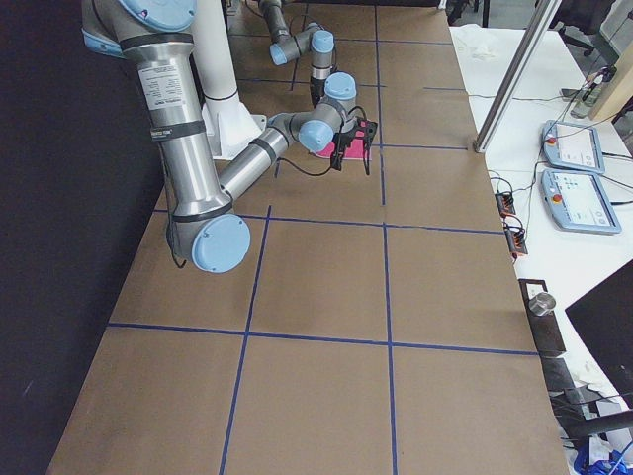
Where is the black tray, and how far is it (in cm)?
(545, 333), 106.1 cm
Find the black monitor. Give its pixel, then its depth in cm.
(602, 320), 89.0 cm
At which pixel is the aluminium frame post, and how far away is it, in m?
(541, 18), 1.023 m
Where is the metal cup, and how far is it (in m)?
(543, 303), 1.096 m
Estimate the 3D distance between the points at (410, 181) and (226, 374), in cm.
90.5
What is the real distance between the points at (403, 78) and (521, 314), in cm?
119.4
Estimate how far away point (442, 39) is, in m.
1.95
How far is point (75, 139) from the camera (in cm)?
94.8
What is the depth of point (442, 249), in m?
1.19
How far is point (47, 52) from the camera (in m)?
0.82
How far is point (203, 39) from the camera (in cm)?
109.6
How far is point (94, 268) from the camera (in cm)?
109.9
